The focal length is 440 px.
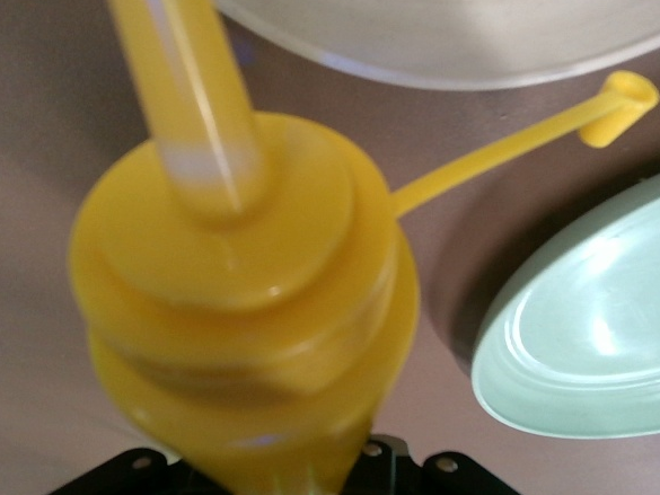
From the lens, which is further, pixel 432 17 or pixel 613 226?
pixel 613 226

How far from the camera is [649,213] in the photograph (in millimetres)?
161

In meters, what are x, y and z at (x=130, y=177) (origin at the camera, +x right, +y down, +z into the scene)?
(-0.053, -0.018, 0.117)

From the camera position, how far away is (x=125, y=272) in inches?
4.18

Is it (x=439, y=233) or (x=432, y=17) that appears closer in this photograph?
(x=432, y=17)

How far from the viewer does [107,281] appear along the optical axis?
0.387 ft

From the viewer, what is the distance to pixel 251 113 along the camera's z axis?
0.107 meters

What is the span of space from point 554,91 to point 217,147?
10.7 cm

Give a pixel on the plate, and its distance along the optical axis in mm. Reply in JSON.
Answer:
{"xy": [459, 32], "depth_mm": 107}

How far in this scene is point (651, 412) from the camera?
24.8cm

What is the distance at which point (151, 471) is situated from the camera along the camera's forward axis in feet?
0.351

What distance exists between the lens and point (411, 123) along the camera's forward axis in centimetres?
14.3

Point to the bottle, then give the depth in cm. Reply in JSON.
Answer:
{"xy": [242, 334], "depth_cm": 12.5}

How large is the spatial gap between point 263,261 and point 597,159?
0.408 feet

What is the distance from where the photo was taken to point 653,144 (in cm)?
14.8

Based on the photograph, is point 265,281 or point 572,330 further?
point 572,330

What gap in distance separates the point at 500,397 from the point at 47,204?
0.225m

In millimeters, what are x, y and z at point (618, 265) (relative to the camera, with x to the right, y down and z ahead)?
(123, 8, 182)

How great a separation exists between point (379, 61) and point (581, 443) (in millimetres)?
349
